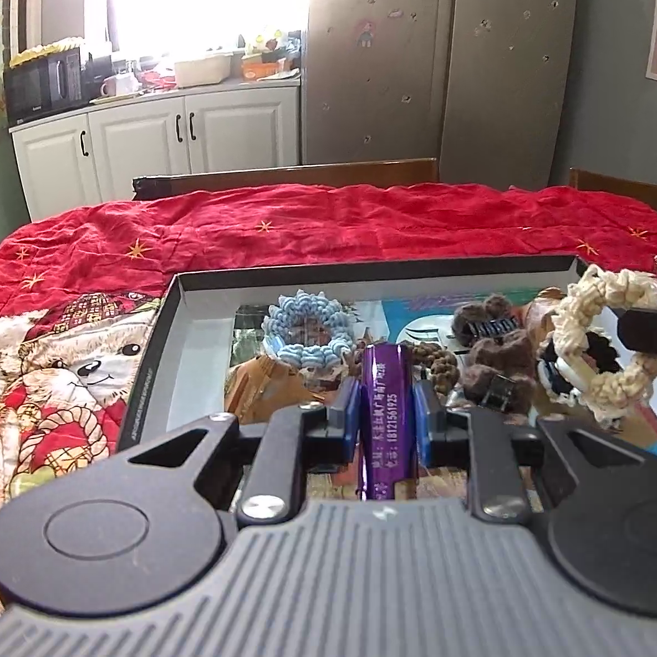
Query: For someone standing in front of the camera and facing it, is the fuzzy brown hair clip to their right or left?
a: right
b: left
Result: b
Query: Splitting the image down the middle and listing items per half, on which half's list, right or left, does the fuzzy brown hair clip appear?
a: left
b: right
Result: b
